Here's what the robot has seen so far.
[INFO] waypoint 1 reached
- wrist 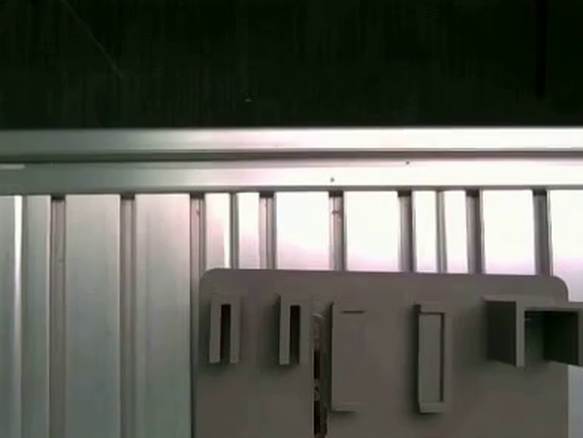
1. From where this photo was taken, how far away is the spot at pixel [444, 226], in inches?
13.5 inches
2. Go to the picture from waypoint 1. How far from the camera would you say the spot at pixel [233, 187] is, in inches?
13.4 inches
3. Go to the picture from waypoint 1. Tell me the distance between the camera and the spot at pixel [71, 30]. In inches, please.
44.9 inches
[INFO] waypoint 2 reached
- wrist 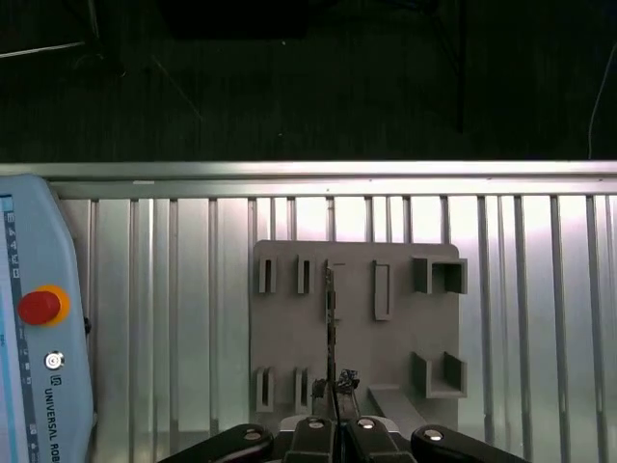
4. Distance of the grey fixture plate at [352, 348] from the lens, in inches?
14.9 inches
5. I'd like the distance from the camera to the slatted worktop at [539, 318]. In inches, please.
15.4 inches
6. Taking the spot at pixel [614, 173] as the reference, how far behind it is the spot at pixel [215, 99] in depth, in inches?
30.0 inches
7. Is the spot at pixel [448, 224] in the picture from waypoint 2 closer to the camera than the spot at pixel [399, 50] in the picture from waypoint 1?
Yes
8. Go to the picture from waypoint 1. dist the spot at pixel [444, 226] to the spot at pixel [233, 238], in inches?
4.8 inches
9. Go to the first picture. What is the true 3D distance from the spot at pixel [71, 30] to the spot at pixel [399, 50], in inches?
24.7 inches
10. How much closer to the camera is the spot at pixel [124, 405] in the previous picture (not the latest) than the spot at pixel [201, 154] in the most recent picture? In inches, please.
32.9 inches
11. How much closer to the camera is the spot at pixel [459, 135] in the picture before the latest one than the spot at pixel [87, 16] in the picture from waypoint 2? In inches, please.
32.0 inches
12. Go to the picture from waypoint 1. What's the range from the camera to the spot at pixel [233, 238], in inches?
13.2 inches
